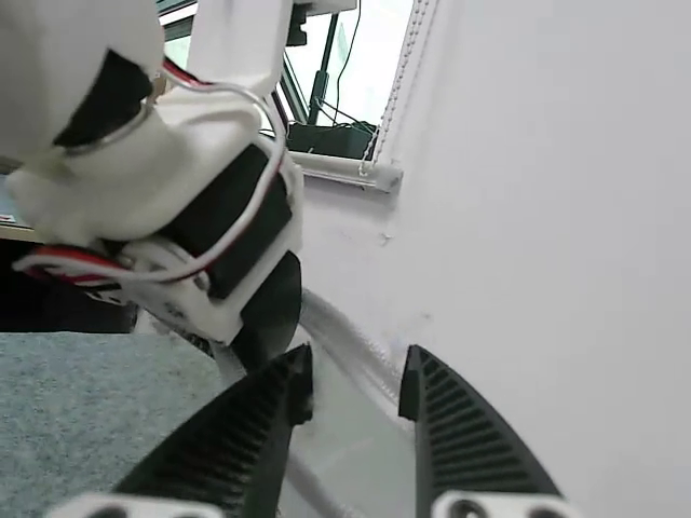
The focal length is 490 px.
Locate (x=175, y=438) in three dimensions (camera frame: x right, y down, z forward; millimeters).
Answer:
(-33, 33, 89)

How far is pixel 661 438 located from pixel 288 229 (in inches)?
15.94

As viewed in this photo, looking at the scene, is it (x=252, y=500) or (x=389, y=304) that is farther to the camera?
(x=389, y=304)

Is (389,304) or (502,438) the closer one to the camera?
(502,438)

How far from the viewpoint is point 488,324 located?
1.670 ft

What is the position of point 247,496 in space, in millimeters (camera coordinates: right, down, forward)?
(-18, 40, 81)

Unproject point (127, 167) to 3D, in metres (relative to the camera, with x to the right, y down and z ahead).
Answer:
(-0.048, -0.019, 0.102)

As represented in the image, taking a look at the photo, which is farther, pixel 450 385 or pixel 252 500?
pixel 450 385

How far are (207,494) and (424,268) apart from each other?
505 millimetres

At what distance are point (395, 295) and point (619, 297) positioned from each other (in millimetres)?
249

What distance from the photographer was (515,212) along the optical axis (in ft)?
1.643

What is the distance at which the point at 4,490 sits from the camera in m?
0.289

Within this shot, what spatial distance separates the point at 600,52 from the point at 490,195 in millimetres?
165

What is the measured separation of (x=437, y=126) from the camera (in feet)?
1.905

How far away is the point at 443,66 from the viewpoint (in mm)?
586

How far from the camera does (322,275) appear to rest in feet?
2.264

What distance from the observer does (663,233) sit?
16.05 inches

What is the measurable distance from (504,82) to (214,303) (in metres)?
0.494

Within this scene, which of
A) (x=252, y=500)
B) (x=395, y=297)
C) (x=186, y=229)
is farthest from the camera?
(x=395, y=297)

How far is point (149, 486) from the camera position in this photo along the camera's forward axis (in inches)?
3.06

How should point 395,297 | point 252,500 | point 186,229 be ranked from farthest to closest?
point 395,297
point 186,229
point 252,500

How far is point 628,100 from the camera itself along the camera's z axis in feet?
1.432

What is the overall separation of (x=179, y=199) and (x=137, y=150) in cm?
1.3
